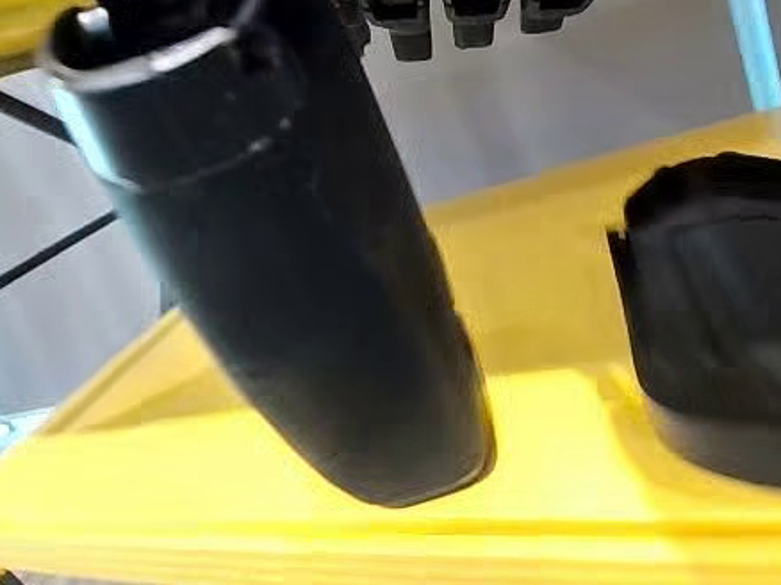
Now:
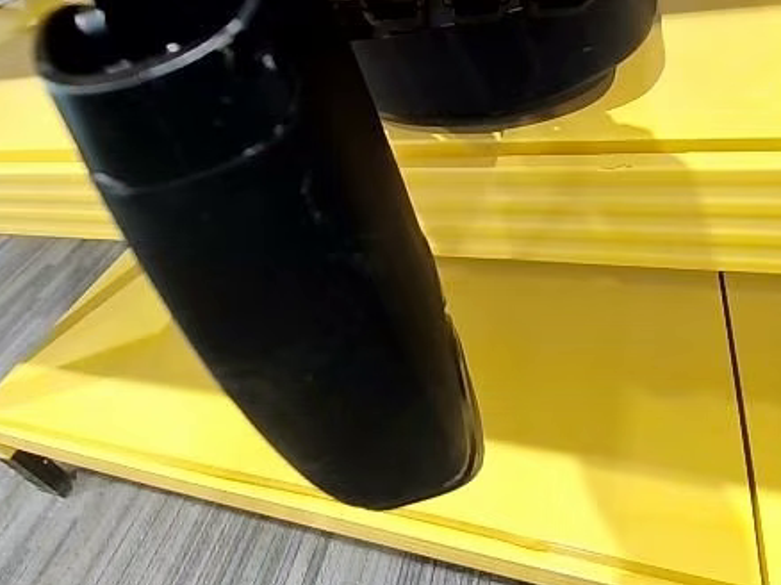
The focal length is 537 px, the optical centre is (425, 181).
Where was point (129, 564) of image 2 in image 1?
out of view
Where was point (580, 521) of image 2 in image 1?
out of view
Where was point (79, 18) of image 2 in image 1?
on the gripper
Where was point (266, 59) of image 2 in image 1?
on the gripper
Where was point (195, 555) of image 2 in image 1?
out of view
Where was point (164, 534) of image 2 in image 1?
out of view
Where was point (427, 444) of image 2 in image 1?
on the gripper
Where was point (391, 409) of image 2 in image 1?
on the gripper
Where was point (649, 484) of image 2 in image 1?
out of view
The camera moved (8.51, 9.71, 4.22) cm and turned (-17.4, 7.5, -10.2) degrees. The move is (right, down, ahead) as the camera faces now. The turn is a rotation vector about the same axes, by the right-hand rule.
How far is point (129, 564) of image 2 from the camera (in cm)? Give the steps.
In image 1: out of view, so can't triangulate
Estimated depth: about 68.8 cm
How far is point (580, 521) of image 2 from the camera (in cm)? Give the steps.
In image 1: out of view, so can't triangulate
Estimated depth: about 42.8 cm
